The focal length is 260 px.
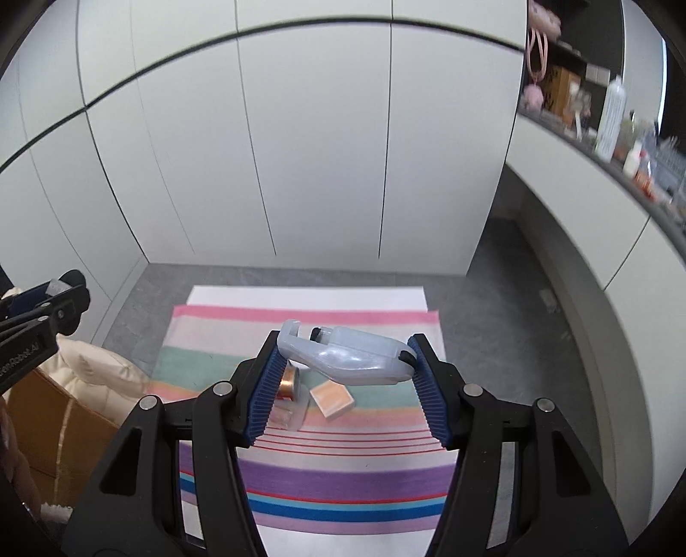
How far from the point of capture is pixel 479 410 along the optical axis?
0.200 ft

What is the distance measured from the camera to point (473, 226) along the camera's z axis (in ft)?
3.247

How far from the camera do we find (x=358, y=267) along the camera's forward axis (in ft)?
3.960

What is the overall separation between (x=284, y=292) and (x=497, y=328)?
0.909 meters

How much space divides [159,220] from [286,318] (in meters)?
1.043

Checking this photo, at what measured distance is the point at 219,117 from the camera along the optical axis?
2.397 feet

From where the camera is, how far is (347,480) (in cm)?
30.4

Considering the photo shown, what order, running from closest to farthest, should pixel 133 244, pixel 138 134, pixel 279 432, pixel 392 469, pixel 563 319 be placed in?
1. pixel 392 469
2. pixel 279 432
3. pixel 138 134
4. pixel 563 319
5. pixel 133 244

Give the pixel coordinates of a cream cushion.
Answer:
(99, 369)

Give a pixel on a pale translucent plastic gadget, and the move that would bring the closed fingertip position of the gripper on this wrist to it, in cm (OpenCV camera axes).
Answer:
(347, 356), offset (0.0, -0.6, -3.9)

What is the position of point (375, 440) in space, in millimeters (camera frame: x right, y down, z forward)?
(48, 263, 348)

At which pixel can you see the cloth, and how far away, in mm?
(322,476), 308 mm

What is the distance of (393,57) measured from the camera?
22.64 inches

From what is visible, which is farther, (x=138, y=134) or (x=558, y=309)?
(x=558, y=309)

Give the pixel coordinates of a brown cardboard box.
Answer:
(39, 424)

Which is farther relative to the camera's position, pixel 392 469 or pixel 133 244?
pixel 133 244

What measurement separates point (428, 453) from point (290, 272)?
1.020 meters

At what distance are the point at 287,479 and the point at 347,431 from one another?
126 mm

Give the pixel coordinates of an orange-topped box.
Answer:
[332,399]

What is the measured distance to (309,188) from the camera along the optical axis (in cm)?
93.3

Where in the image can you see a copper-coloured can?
[288,381]

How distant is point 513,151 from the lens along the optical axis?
2.271ft

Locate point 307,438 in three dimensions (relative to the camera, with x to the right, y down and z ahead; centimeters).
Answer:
(-5.8, 26.3, 35.1)
